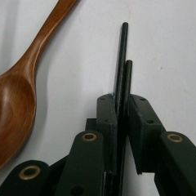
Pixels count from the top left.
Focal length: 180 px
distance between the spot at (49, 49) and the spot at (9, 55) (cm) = 2.9
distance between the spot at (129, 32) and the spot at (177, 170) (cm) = 10.5
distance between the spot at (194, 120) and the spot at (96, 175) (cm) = 8.7
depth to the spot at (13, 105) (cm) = 10.7
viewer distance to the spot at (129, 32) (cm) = 13.1
